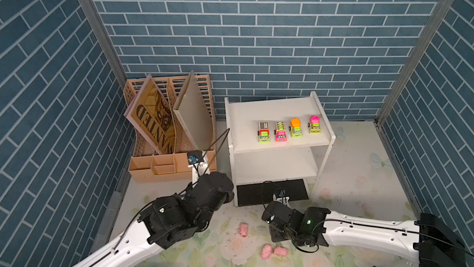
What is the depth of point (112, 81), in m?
1.02
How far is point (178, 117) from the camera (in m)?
0.87
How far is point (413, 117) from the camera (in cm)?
102.6
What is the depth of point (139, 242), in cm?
42.9
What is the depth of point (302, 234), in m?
0.58
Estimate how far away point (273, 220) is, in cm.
62.3
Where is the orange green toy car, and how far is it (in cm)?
(294, 128), 69.7 cm
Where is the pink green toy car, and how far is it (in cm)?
(314, 124), 70.7 cm
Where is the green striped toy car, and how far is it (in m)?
(281, 136), 0.684 m
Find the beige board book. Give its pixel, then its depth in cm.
(191, 107), 97.8 cm
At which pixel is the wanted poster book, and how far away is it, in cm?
(150, 110), 94.5 cm
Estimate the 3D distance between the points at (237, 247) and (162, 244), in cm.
45.4
